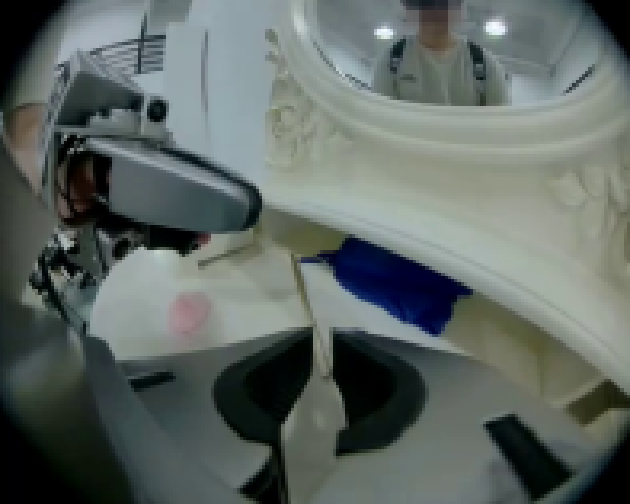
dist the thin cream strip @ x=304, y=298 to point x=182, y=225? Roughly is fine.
5 inches or so.
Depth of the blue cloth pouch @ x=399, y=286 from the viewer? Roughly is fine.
Depth: 6 inches.
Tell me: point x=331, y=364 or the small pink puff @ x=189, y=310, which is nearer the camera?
Point x=331, y=364 is nearer the lens.
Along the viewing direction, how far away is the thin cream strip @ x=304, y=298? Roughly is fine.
6 inches.
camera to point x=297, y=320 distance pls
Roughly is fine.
It's roughly 6 inches from the lens.
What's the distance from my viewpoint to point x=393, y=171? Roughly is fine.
Roughly 7 inches from the viewpoint.
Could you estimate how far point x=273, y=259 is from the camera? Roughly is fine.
Close to 9 inches.
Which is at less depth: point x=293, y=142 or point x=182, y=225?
Closer: point x=182, y=225
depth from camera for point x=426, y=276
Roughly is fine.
The camera is 5 inches from point x=426, y=276.
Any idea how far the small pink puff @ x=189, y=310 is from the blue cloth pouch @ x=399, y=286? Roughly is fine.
That's roughly 9 inches.
